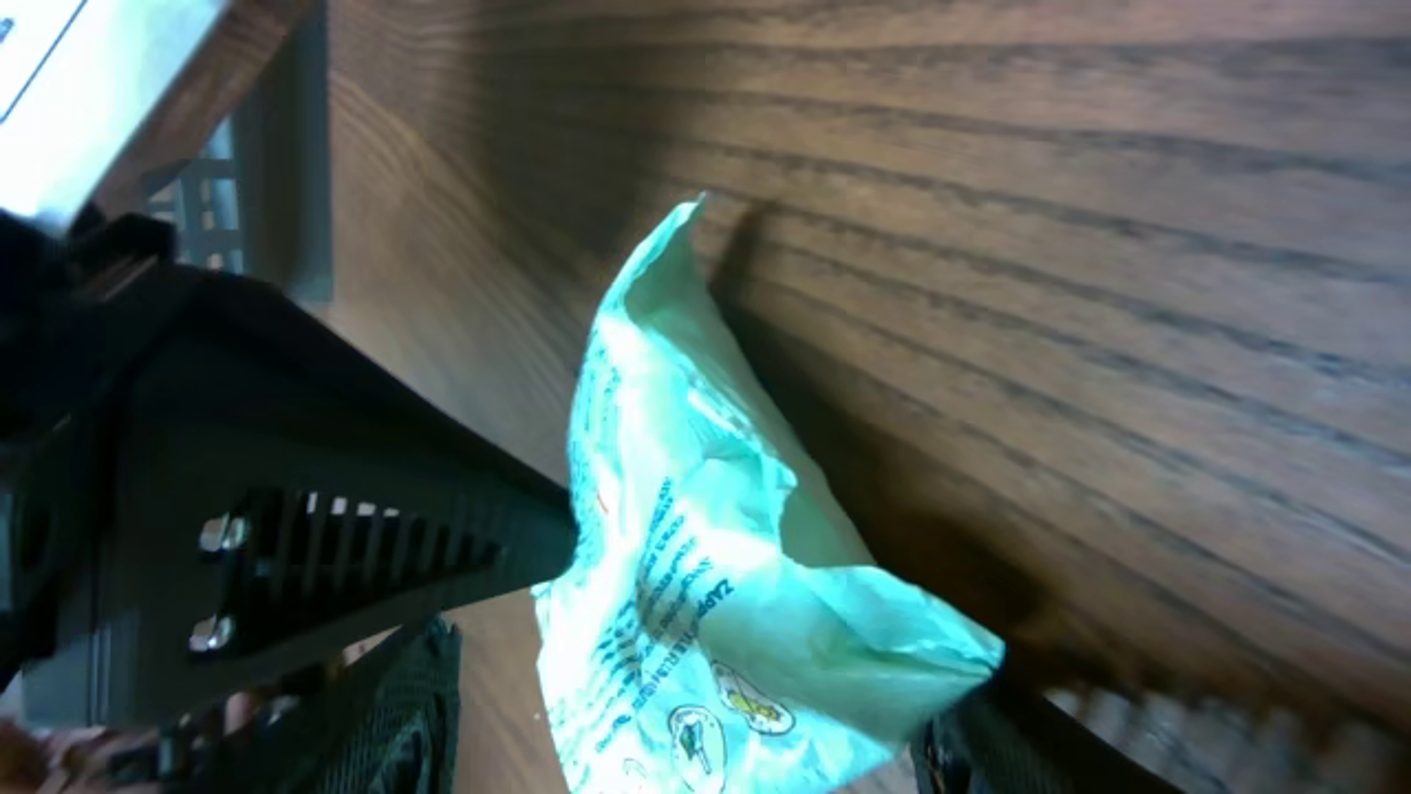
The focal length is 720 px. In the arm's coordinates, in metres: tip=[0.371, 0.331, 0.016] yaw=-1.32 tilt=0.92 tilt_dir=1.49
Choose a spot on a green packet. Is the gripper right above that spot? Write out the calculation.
Green packet: at (752, 662)
Spot straight below the gripper: (698, 656)
Error right in the picture: about 0.009 m
Error up in the picture: about 0.003 m
Picture right, in the arm's axes = (cos(yaw), sin(yaw)) = (cos(-1.32), sin(-1.32)) = (0.248, -0.969)
Picture up, in the arm's axes = (-sin(yaw), cos(yaw)) = (0.969, 0.248)
Move = error right * picture right + error up * picture up = 0.009 * (0.248, -0.969) + 0.003 * (0.969, 0.248) = (0.005, -0.008) m
Goal = tip + move = (0.371, 0.331) + (0.005, -0.008) = (0.376, 0.323) m
Distance to move = sqrt(0.005^2 + (-0.008)^2) = 0.009 m
Lined up (within 0.02 m)? 0.009 < 0.02, so yes
